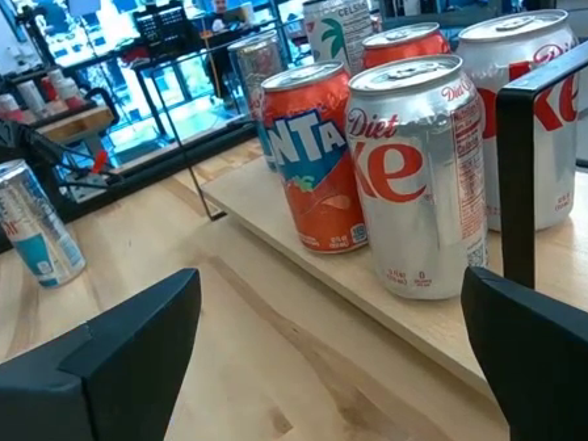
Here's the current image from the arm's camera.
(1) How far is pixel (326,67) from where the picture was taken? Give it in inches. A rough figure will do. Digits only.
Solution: 11
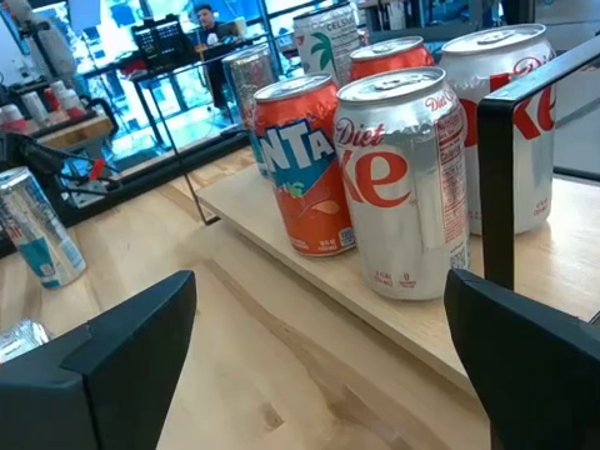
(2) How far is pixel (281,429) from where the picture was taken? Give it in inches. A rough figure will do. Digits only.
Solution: 10
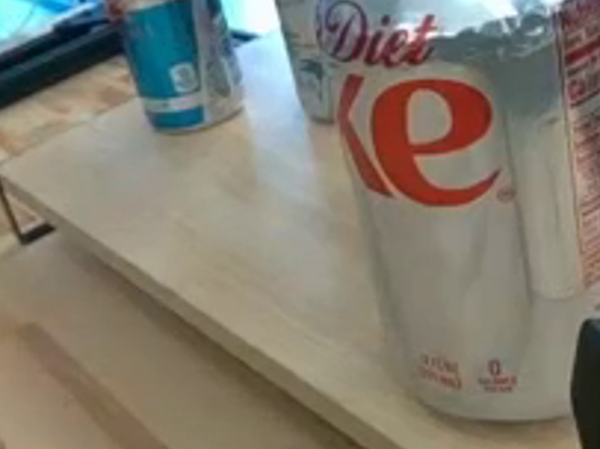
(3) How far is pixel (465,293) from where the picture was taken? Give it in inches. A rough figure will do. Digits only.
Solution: 9
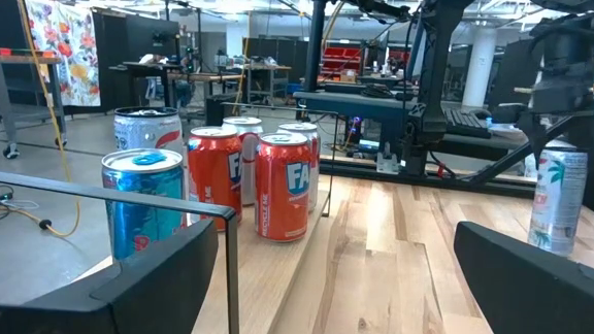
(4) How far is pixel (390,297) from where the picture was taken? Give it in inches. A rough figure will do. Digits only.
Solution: 15
